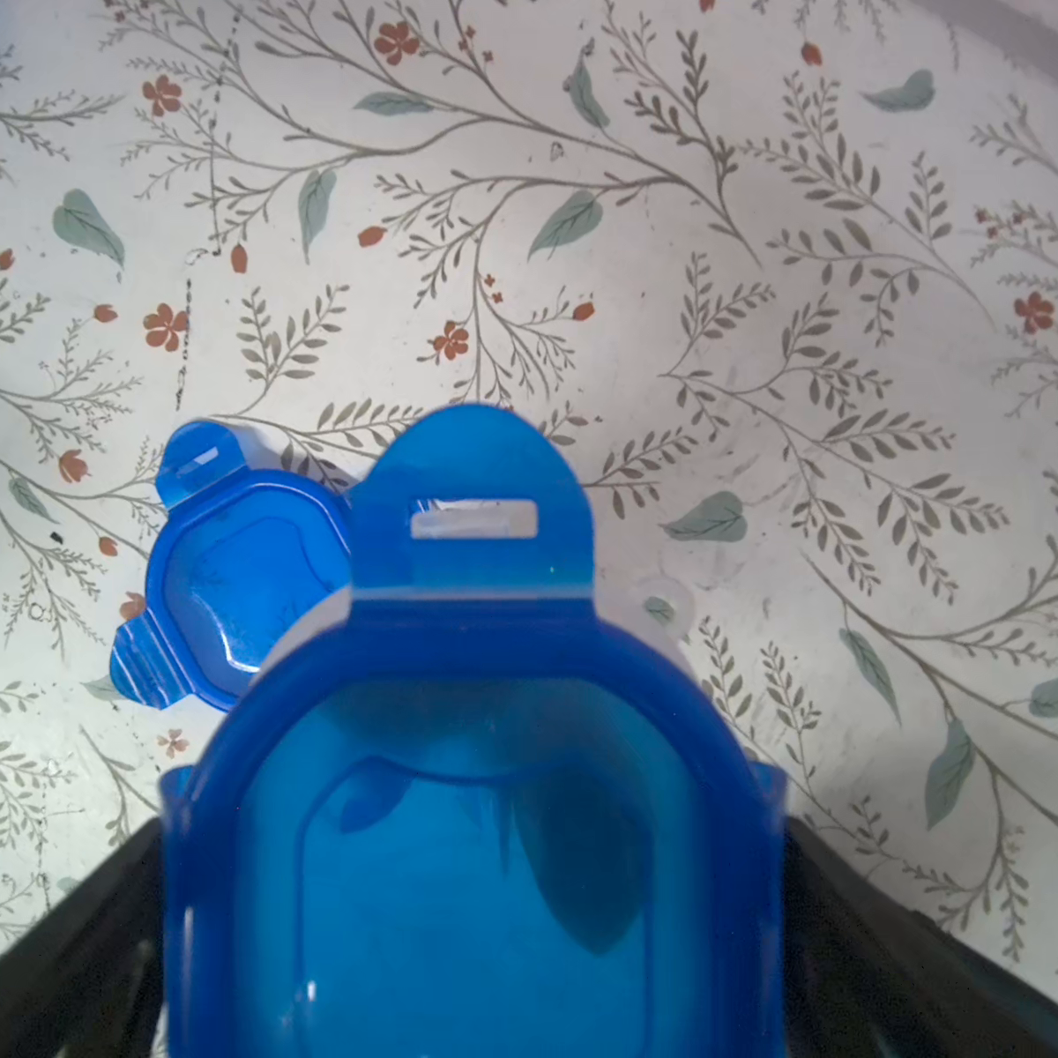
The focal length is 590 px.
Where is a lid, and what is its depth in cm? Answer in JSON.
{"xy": [248, 553], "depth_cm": 22.3}
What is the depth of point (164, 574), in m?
0.222
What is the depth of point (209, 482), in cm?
22.3
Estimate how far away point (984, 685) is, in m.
0.227
